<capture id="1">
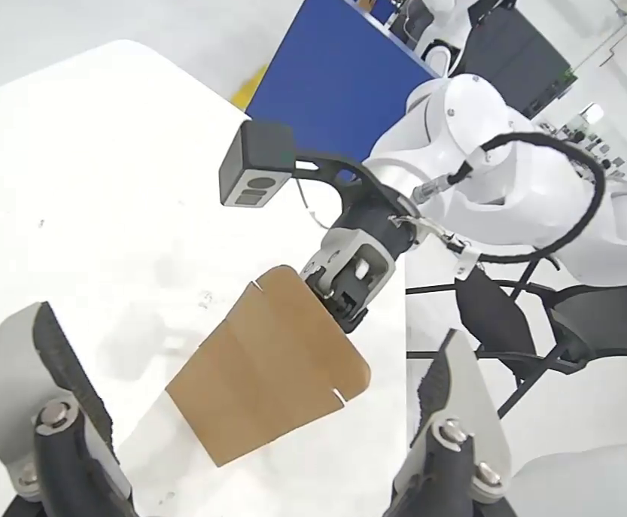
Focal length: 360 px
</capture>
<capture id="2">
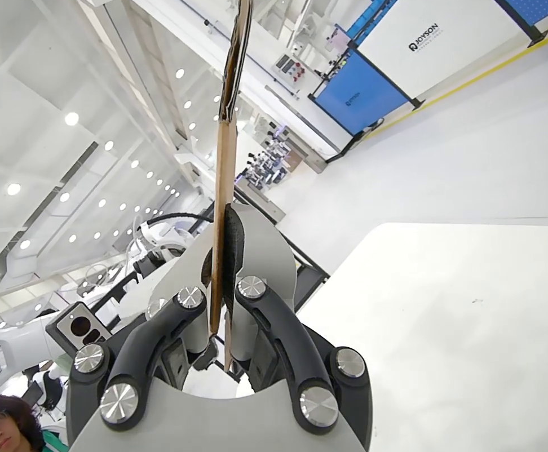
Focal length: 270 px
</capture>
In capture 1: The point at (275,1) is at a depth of 426 centimeters.
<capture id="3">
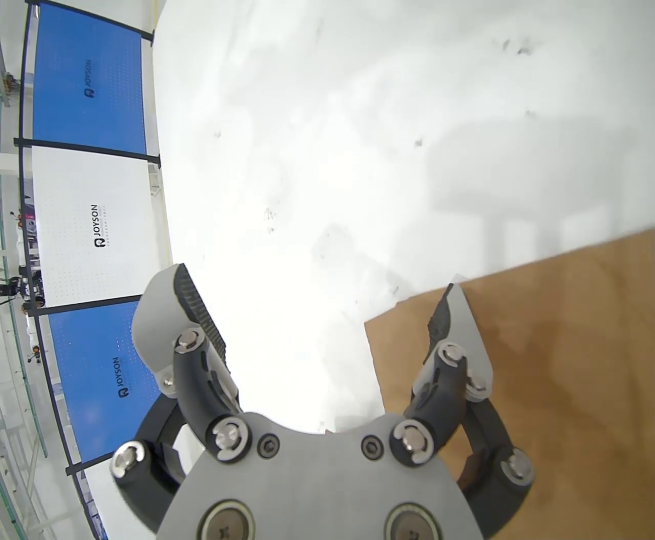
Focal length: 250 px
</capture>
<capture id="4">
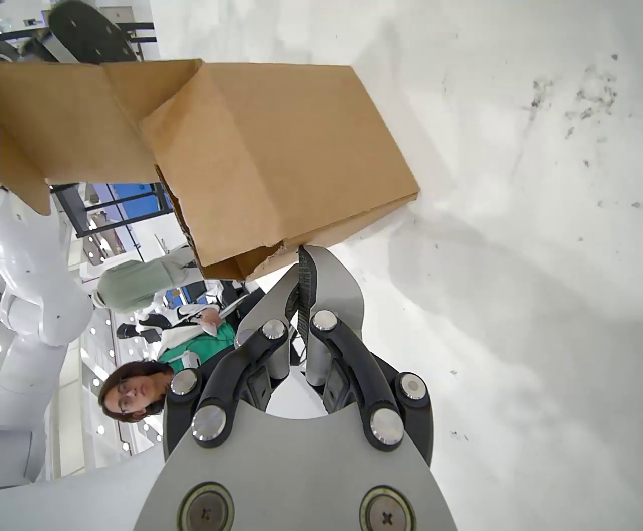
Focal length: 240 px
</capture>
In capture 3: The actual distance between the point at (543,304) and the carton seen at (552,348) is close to 2 centimeters.
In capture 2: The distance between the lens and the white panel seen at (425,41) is 271 centimeters.
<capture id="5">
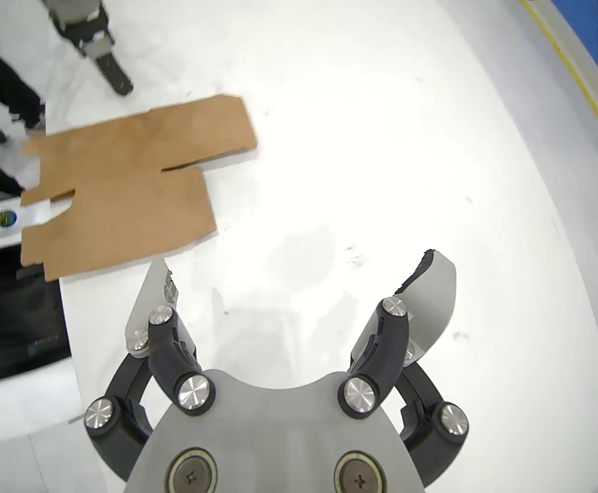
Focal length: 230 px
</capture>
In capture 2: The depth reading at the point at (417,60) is 292 centimeters.
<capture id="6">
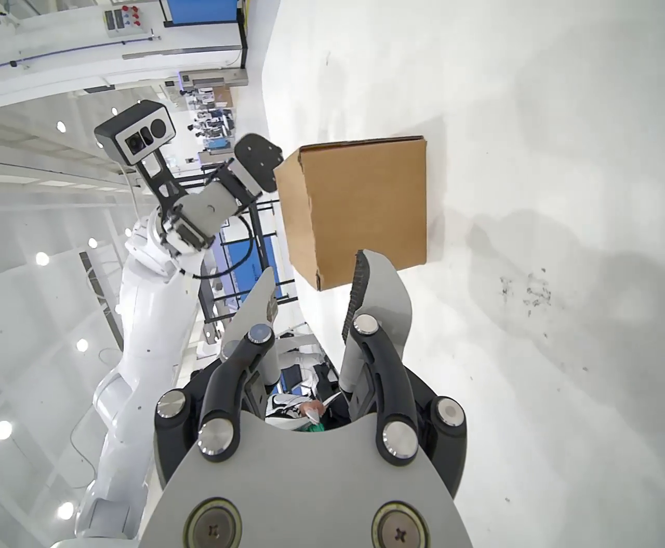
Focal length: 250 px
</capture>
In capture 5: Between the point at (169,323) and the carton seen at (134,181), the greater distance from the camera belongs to the carton seen at (134,181).
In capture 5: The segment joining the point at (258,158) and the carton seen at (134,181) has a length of 12 centimeters.
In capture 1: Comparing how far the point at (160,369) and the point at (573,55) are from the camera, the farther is the point at (573,55).
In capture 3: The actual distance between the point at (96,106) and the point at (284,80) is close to 304 centimeters.
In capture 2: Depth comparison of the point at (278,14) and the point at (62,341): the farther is the point at (278,14).
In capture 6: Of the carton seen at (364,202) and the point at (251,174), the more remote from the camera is the point at (251,174).
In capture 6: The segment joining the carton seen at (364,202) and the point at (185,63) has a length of 410 centimeters.
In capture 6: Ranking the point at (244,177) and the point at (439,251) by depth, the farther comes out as the point at (244,177).
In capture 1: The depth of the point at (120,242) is 34 centimeters.
